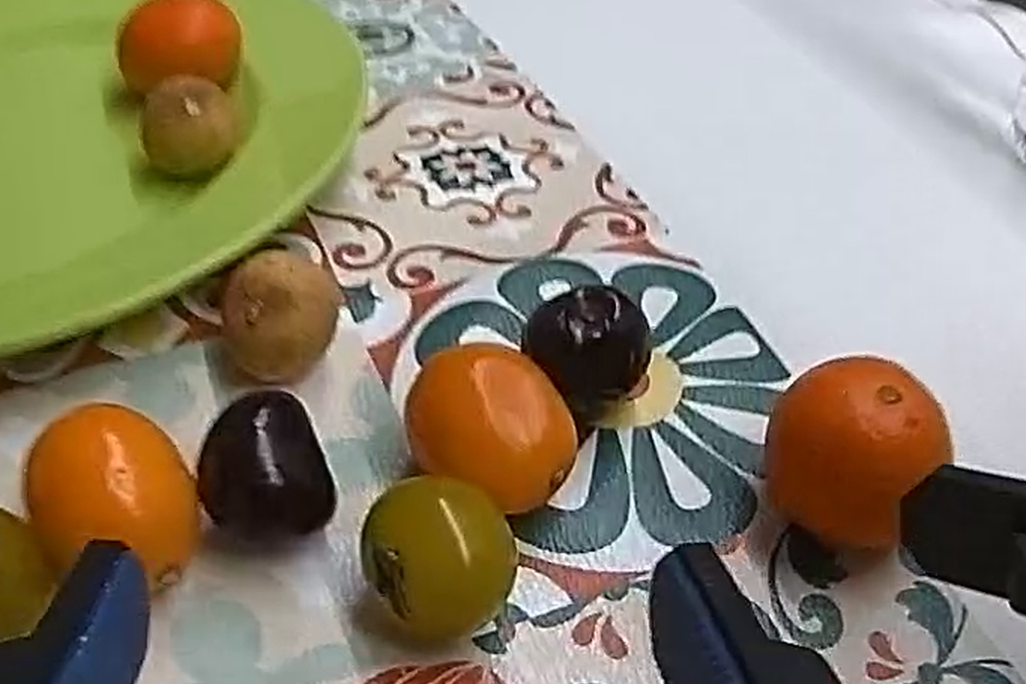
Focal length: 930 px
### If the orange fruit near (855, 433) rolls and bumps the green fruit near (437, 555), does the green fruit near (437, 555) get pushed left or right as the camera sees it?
left

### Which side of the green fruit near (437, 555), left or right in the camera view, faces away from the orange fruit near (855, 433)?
left

